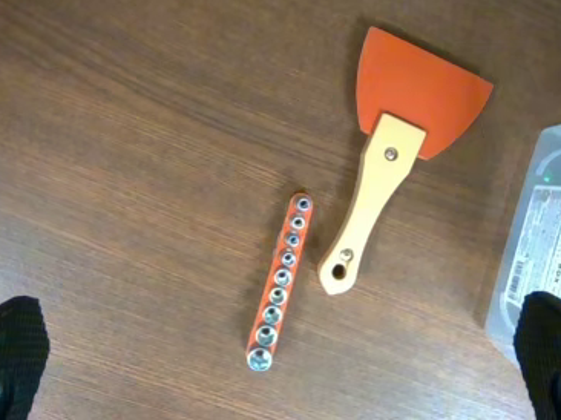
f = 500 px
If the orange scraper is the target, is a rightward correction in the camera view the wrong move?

no

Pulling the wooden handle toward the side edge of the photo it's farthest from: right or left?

left

